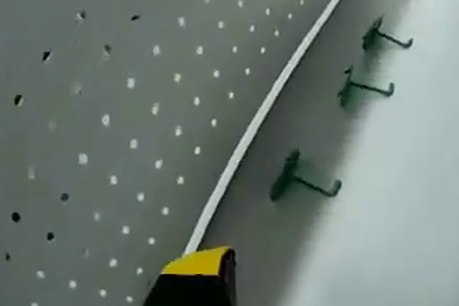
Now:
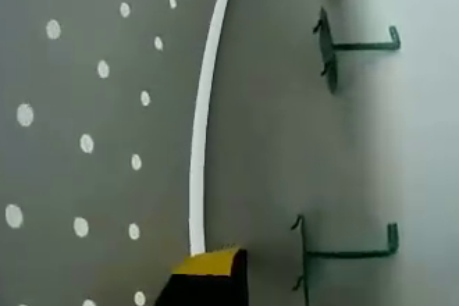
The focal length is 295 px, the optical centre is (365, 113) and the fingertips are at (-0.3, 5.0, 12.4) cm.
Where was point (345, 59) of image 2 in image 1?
[355, 91]
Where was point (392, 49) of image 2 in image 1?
[386, 95]
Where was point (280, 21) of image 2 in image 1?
[326, 67]
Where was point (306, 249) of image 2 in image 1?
[291, 174]
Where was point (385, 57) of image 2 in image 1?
[380, 98]
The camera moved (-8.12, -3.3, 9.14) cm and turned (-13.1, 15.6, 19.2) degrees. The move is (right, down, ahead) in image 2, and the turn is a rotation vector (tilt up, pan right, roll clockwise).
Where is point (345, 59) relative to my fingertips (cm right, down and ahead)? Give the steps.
Match in image 1: (355, 91)
Lens distortion: small
Corrected for the turn = (355, 91) rotated by (13.1, -15.6, -19.2) degrees = (251, 38)
Parallax in x = 251 - 345 = -94 px
Pixels from centre = 251 - 365 = -114 px
Depth = (focal length * move right - pixels from centre * move ahead) / parallax = (295 * (-8.12) - (-114) * 9.14) / (-94) = (-2395.4 - (-1041.96)) / (-94) = -1353.44 / (-94) = 14.4 cm
Right of the camera = (x - centre x) * depth / focal length = (345 - 365) * 14.4 / 295 = -1.0 cm
Down from the camera = (y - centre y) * depth / focal length = (59 - 113) * 14.4 / 295 = -2.6 cm
Offset = (right, down, depth) - fingertips = (-1.0, -2.6, 14.4) - (-0.3, 5.0, 12.4) = (-0.7, -7.6, 2.0) cm
Between the fingers? no
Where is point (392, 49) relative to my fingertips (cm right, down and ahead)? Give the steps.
Match in image 1: (386, 95)
Lens distortion: small
Corrected for the turn = (386, 95) rotated by (13.1, -15.6, -19.2) degrees = (286, 32)
Parallax in x = 286 - 392 = -106 px
Pixels from centre = 286 - 365 = -79 px
Depth = (focal length * move right - pixels from centre * move ahead) / parallax = (295 * (-8.12) - (-79) * 9.14) / (-106) = (-2395.4 - (-722.06)) / (-106) = -1673.34 / (-106) = 15.8 cm
Right of the camera = (x - centre x) * depth / focal length = (392 - 365) * 15.8 / 295 = 1.4 cm
Down from the camera = (y - centre y) * depth / focal length = (49 - 113) * 15.8 / 295 = -3.4 cm
Offset = (right, down, depth) - fingertips = (1.4, -3.4, 15.8) - (-0.3, 5.0, 12.4) = (1.7, -8.4, 3.4) cm
Between the fingers? no
